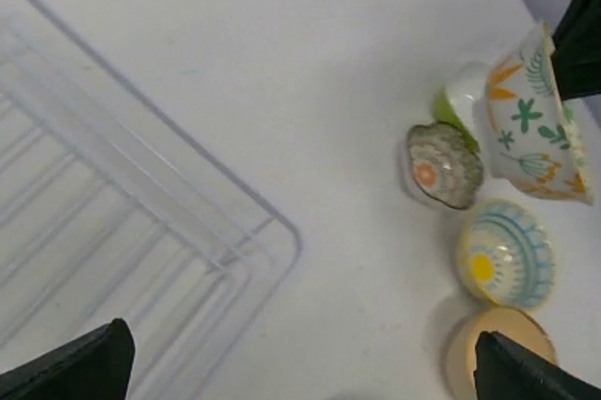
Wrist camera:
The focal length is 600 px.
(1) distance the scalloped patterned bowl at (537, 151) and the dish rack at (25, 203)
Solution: 368 mm.
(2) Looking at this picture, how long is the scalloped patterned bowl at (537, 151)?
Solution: 92 mm.
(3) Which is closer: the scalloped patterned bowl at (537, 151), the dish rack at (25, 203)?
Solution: The scalloped patterned bowl.
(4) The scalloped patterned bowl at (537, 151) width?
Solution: 50 mm.
